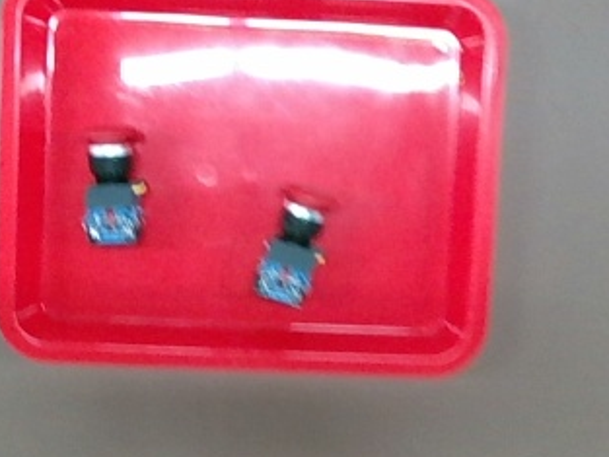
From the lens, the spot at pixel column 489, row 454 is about 55.5 cm away.
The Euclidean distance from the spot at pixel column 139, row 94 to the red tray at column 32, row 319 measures 17.2 cm.
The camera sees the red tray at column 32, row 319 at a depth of 51.1 cm.
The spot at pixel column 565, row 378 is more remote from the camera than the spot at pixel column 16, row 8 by 7.9 cm.
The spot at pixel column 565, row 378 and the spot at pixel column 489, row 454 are 7.8 cm apart.
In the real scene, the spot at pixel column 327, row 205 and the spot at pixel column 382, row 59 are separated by 10.8 cm, point to point.
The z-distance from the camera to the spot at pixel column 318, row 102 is 52.4 cm.
